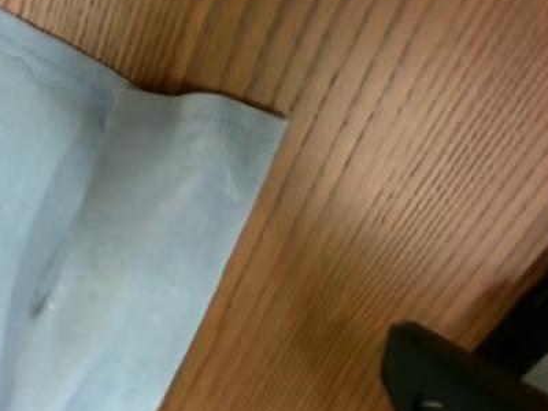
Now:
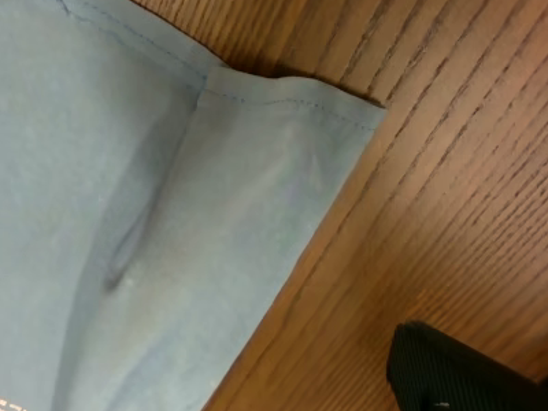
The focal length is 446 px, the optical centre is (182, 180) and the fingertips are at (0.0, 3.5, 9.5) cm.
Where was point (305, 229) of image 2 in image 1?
[227, 239]
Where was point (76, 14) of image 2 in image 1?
out of view
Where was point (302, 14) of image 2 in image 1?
[200, 34]
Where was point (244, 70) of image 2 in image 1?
[150, 89]
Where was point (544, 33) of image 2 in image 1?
[419, 45]
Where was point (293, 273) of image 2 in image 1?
[221, 282]
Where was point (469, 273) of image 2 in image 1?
[384, 269]
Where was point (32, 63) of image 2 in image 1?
out of view
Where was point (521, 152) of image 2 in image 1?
[414, 153]
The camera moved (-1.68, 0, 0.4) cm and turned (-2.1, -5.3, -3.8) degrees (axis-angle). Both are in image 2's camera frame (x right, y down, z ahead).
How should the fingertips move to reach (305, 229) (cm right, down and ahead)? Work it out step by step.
Same point in image 1: (227, 239)
Lens distortion: small
Corrected for the turn = (227, 239) rotated by (2.1, 5.3, 3.8) degrees = (265, 227)
Parallax in x = 265 - 305 = -40 px
Pixels from centre = 265 - 182 = 83 px
Depth = (focal length × move right - pixels from centre × move ahead) / parallax = (446 × (-1.68) - 83 × 0.4) / (-40) = (-749.28 - 33.2) / (-40) = -782.48 / (-40) = 19.6 cm
Right of the camera = (x - centre x) × depth / focal length = (305 - 182) × 19.6 / 446 = 5.4 cm
Down from the camera = (y - centre y) × depth / focal length = (229 - 180) × 19.6 / 446 = 2.2 cm
From the fingertips = (right, down, depth) - fingertips = (5.4, 2.2, 19.6) - (0.0, 3.5, 9.5) = (5.4, -1.3, 10.1) cm
Between the fingers? no
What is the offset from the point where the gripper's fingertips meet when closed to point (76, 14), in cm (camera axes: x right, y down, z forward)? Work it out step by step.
Same point in image 1: out of view, so can't triangulate
Estimated depth ≈ 16.6 cm
Right of the camera = (x - centre x) × depth / focal length = (76 - 182) × 16.6 / 446 = -3.9 cm
Down from the camera = (y - centre y) × depth / focal length = (14 - 180) × 16.6 / 446 = -6.2 cm
From the fingertips = (right, down, depth) - fingertips = (-3.9, -6.2, 16.6) - (0.0, 3.5, 9.5) = (-3.9, -9.7, 7.1) cm
Between the fingers? no
